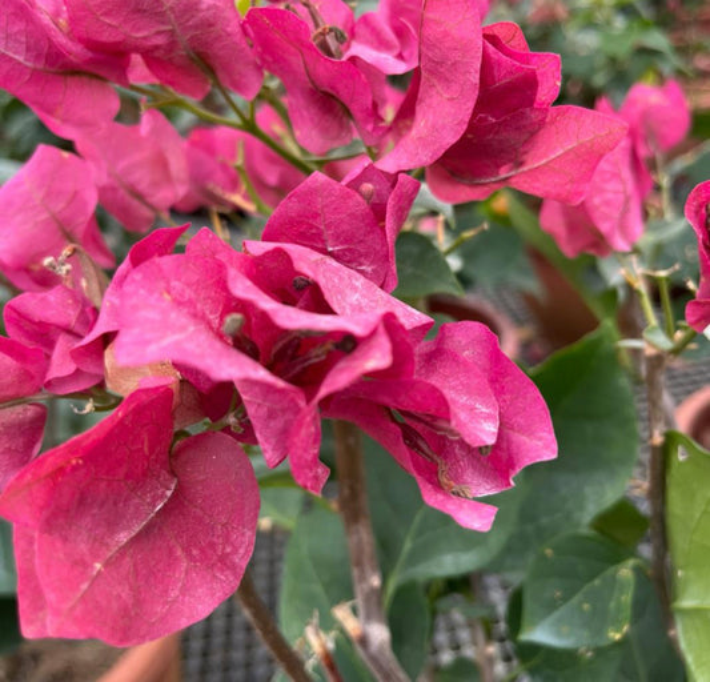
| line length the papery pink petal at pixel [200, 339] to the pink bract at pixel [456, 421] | 5.2 cm. |
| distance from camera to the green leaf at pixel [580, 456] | 34.6 cm. |
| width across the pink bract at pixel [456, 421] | 3.6 cm. |
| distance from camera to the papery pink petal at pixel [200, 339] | 21.4 cm. |
